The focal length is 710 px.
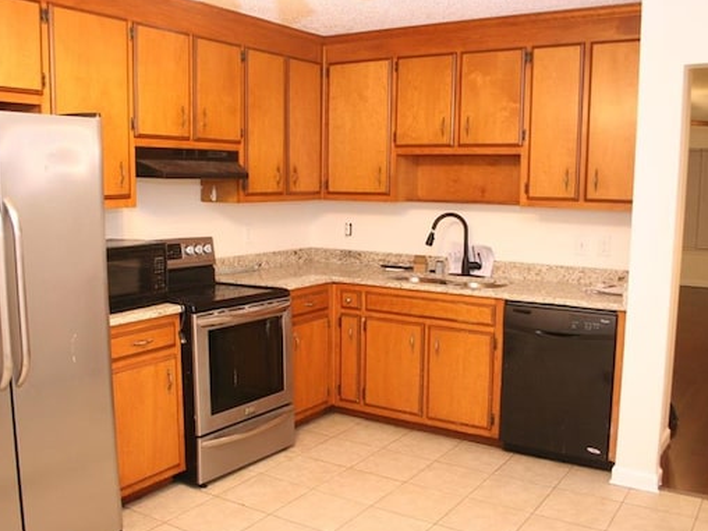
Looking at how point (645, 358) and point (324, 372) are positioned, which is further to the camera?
point (324, 372)

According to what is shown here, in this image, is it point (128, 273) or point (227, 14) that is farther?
point (227, 14)

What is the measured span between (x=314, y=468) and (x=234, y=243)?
1.58 metres

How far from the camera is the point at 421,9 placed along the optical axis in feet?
12.7

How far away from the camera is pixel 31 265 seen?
252 centimetres

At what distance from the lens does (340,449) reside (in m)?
4.03

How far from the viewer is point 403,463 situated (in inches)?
151

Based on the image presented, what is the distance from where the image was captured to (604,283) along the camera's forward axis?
13.6 feet

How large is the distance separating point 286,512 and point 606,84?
8.99ft

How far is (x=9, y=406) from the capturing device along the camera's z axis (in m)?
2.48

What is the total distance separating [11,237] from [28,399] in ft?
1.93

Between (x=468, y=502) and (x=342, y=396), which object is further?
(x=342, y=396)

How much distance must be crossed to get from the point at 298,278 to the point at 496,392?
1.34m

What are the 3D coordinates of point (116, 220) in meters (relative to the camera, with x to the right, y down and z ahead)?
(-1.27, -0.24, 3.79)

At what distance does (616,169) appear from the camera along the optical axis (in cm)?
381

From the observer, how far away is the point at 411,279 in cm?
443

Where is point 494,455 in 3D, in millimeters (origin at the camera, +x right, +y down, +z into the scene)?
(787, 1065, 3970)

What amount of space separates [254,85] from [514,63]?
4.98 feet

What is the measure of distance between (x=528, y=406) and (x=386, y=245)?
1.61 meters

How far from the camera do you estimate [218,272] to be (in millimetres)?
4429

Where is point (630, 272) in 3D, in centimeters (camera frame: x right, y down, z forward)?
(137, 3, 350)
